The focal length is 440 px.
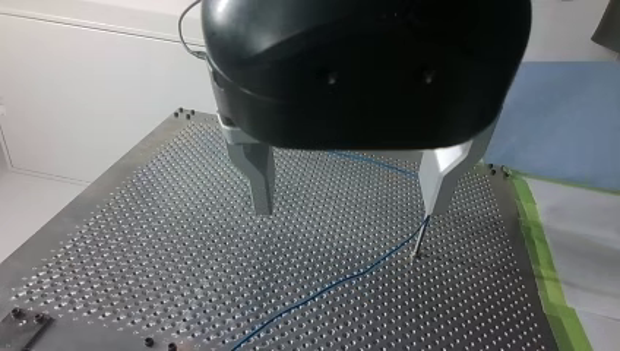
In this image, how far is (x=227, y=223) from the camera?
76.3 centimetres

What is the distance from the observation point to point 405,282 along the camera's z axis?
690 millimetres

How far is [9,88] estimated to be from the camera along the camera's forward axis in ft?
5.653

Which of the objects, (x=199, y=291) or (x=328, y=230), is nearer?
(x=199, y=291)

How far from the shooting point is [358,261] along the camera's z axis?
72.1 centimetres

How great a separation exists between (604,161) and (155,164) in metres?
1.108

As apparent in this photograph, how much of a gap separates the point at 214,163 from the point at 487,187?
592mm

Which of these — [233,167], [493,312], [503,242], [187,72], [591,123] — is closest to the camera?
[493,312]

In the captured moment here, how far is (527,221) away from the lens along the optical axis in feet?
2.886

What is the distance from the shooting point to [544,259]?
783mm

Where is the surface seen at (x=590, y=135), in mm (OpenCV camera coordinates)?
(749, -148, 1215)

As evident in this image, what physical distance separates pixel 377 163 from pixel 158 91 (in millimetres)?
991

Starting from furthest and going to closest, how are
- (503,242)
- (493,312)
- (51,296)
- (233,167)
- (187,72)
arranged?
(187,72) > (233,167) > (503,242) > (493,312) > (51,296)

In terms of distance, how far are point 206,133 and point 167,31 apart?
692 millimetres

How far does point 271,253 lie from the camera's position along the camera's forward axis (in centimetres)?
70.9

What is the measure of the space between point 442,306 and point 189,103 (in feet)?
4.173

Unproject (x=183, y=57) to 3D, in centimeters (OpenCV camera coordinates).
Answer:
(-45.5, -45.6, 154.2)

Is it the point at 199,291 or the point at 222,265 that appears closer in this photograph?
the point at 199,291

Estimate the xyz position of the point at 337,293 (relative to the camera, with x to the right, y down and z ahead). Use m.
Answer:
(0.032, 0.153, 0.655)

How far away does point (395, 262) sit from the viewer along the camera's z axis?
72.7 cm

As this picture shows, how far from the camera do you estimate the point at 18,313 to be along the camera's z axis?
21.75 inches

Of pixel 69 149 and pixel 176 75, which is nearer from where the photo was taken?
pixel 176 75

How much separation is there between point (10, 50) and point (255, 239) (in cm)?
148.6
